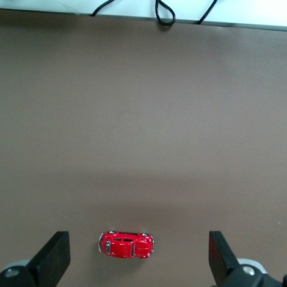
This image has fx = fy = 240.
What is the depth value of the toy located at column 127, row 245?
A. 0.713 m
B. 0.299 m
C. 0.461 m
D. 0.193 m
C
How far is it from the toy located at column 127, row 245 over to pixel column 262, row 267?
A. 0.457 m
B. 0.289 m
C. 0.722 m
B
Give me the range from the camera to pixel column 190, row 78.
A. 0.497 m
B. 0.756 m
A
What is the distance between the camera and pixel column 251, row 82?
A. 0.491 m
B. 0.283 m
A
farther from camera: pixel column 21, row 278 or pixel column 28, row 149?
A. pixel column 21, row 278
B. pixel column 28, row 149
B
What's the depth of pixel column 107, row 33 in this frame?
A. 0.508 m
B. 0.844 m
A
